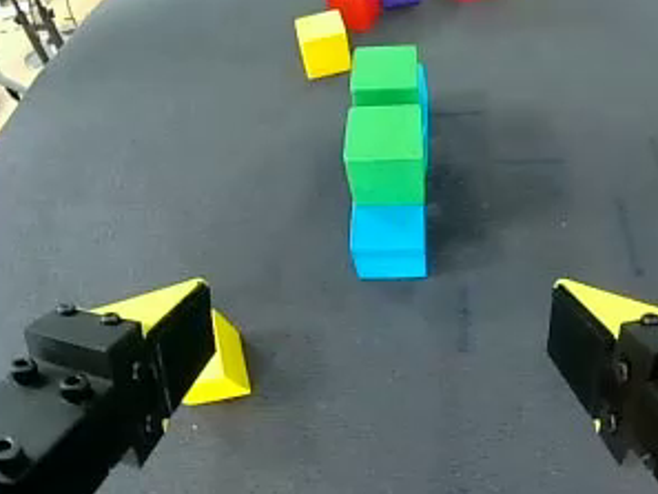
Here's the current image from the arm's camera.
### Report the point-to-point distance between the blue cubes at (388, 240) and the green cubes at (386, 151). (in inches) Return JSON.
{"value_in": 1.5}

### Report the point-to-point distance between the spot at pixel (433, 284) and the lone yellow cube at (222, 373). (in inches) Return JSON.
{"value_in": 3.8}

### Report the point-to-point distance between the spot at pixel (391, 140) and the spot at pixel (597, 484). (in inches) Return JSON.
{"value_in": 6.3}

### Report the point-to-point distance between the spot at pixel (433, 29) and the spot at pixel (639, 107). (in inches) Return JSON.
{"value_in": 6.0}

### Report the point-to-point distance between the spot at pixel (326, 131) and the spot at pixel (165, 176). (in inches) Return JSON.
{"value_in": 4.0}

### For this image, determine the depth of the blue cubes at (388, 240). (in inches) Return JSON.
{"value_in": 7.4}

### What's the range from the camera to the lone yellow cube at (222, 373), in inches? Return JSON.
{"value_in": 6.7}

### Which sits in front relative to the camera, the spot at pixel (597, 484) or the spot at pixel (639, 107)? Return JSON.
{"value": "spot at pixel (597, 484)"}

